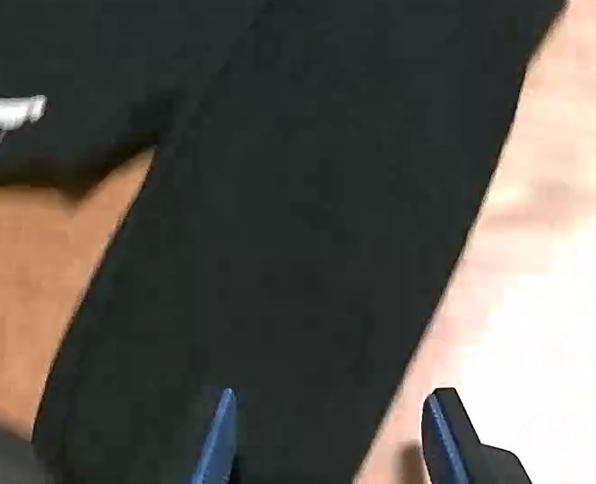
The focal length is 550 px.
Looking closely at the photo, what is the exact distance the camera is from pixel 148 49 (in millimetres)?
202

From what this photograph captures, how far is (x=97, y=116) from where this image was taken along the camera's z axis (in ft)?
0.620

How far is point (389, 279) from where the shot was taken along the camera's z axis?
142mm

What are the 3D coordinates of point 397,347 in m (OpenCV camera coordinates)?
(0.024, 0.026, 0.134)

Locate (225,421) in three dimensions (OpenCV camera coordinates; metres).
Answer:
(-0.014, 0.035, 0.103)

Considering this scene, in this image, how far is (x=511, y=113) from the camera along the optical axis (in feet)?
0.532

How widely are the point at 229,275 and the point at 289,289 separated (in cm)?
1.7

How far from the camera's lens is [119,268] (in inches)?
6.21

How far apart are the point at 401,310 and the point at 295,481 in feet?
0.164

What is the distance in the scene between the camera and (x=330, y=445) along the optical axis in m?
0.124

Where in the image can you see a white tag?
(3, 116)

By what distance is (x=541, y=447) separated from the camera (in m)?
0.115

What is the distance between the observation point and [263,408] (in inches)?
5.15

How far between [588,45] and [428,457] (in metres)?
0.155

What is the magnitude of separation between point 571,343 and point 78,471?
0.428ft
